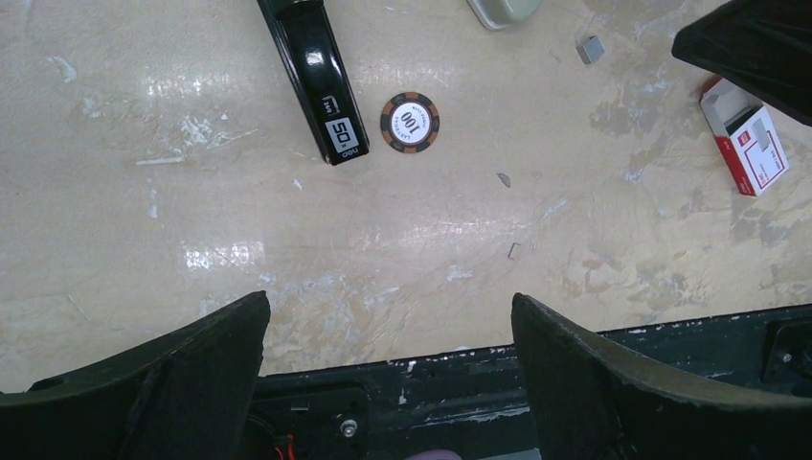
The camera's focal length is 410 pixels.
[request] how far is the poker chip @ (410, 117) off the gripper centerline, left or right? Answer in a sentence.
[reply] To be in line with the poker chip @ (410, 117), the fingertips should slide 0.7 cm right.
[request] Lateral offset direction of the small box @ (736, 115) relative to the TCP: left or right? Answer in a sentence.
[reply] With the gripper as reference, the small box @ (736, 115) sits to the right.
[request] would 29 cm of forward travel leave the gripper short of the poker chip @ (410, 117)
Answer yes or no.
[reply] No.
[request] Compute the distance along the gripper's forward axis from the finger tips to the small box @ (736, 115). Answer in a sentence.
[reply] Along where the gripper points, the separation between its tips and the small box @ (736, 115) is 21.0 cm.
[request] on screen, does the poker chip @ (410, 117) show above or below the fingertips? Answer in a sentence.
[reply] In the 2D image, the poker chip @ (410, 117) is above the fingertips.
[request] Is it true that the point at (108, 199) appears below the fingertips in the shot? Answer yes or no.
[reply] No.
